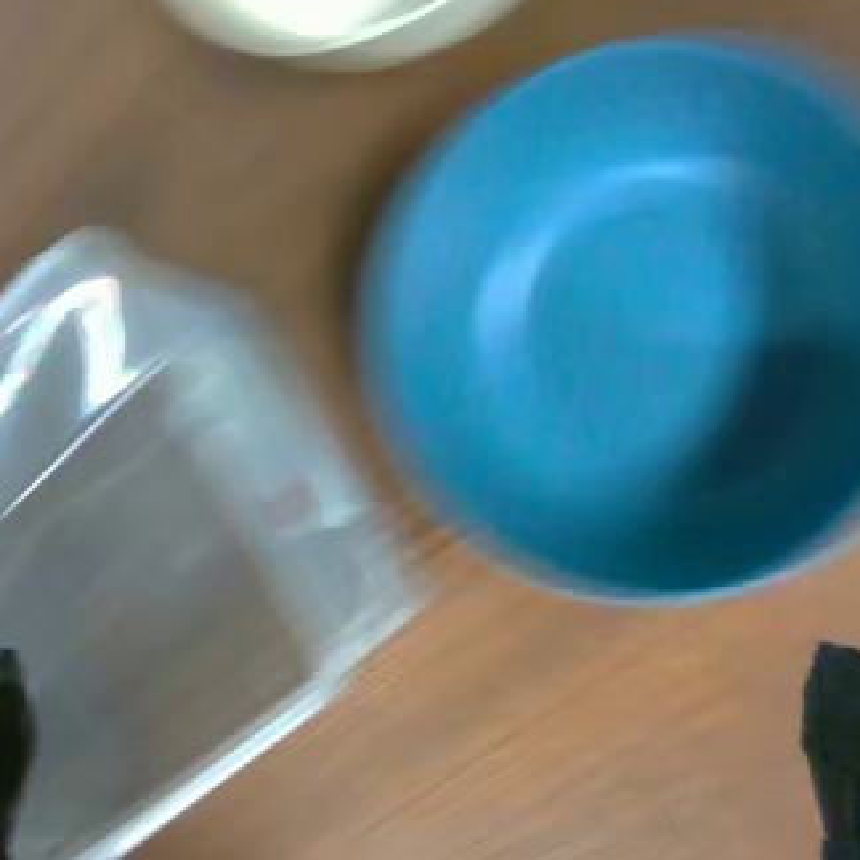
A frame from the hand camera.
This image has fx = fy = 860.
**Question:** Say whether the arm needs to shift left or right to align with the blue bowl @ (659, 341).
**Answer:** Compared with the jaws, the blue bowl is off to the right.

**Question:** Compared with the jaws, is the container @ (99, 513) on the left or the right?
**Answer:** In the photo, the container @ (99, 513) is found to the left of the gripper.

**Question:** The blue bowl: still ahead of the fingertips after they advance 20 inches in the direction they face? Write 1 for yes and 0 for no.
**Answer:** 0

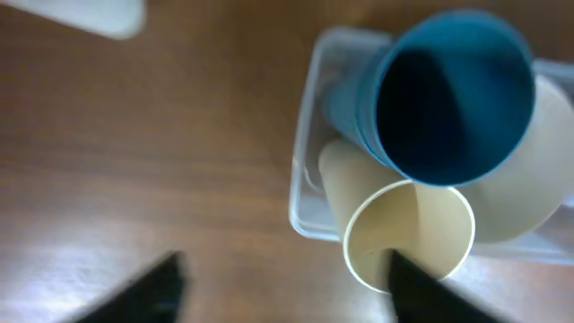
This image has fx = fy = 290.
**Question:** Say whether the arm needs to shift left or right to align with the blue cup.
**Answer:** Compared with the jaws, the blue cup is off to the right.

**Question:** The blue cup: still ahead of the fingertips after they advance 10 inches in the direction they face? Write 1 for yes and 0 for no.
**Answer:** 0

